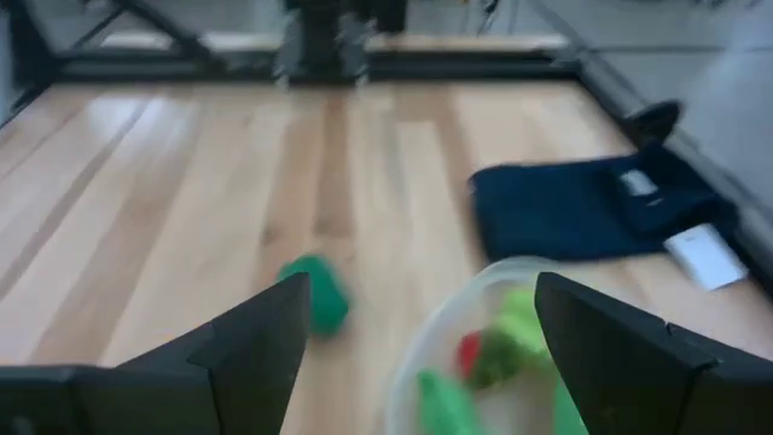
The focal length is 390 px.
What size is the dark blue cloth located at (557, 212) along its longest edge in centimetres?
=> 20
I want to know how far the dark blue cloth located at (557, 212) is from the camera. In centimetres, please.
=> 35
